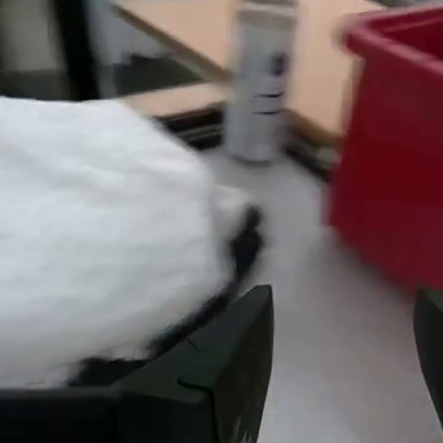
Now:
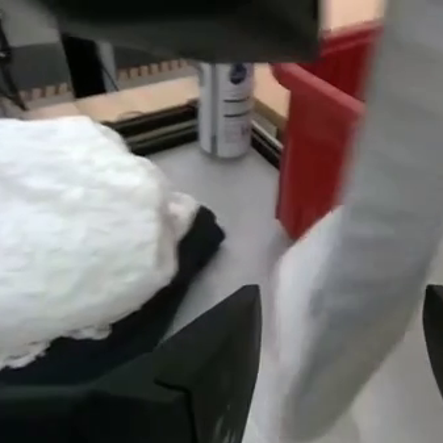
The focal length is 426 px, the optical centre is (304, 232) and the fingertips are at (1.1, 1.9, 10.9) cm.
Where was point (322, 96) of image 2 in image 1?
[407, 65]
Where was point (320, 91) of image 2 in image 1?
[404, 60]
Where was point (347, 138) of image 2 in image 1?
[441, 118]
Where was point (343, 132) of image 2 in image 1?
[435, 109]
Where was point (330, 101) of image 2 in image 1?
[418, 70]
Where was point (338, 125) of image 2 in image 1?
[428, 100]
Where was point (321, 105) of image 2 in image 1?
[405, 75]
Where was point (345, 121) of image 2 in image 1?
[437, 94]
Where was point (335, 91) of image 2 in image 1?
[426, 58]
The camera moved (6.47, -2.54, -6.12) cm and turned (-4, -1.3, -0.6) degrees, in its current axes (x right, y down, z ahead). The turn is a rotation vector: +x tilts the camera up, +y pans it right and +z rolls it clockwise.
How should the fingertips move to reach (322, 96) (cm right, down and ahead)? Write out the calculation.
Same point in image 1: (407, 65)
Lens distortion: small
With the camera's turn undone = (407, 65) rotated by (4, 1.3, 0.6) degrees = (423, 30)
Parallax in x = 423 − 322 = 101 px
Pixels from centre = 423 − 304 = 119 px
Depth = (focal length × move right − pixels from centre × move ahead) / parallax = (426 × 6.47 − 119 × (-6.12)) / 101 = (2756.22 − (-728.28)) / 101 = 3484.5 / 101 = 34.5 cm
Right of the camera = (x − centre x) × depth / focal length = (322 − 304) × 34.5 / 426 = 1.5 cm
Down from the camera = (y − centre y) × depth / focal length = (96 − 232) × 34.5 / 426 = -11.0 cm
Offset = (right, down, depth) − fingertips = (1.5, -11.0, 34.5) − (1.1, 1.9, 10.9) = (0.4, -12.9, 23.6) cm
Is that point where the fingertips would close? no
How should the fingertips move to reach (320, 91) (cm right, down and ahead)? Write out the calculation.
Same point in image 1: (404, 60)
Lens distortion: small
With the camera's turn undone = (404, 60) rotated by (4, 1.3, 0.6) degrees = (420, 24)
Parallax in x = 420 − 320 = 100 px
Pixels from centre = 420 − 304 = 116 px
Depth = (focal length × move right − pixels from centre × move ahead) / parallax = (426 × 6.47 − 116 × (-6.12)) / 100 = (2756.22 − (-709.92)) / 100 = 3466.14 / 100 = 34.7 cm
Right of the camera = (x − centre x) × depth / focal length = (320 − 304) × 34.7 / 426 = 1.3 cm
Down from the camera = (y − centre y) × depth / focal length = (91 − 232) × 34.7 / 426 = -11.5 cm
Offset = (right, down, depth) − fingertips = (1.3, -11.5, 34.7) − (1.1, 1.9, 10.9) = (0.2, -13.4, 23.8) cm
Is that point where the fingertips would close? no
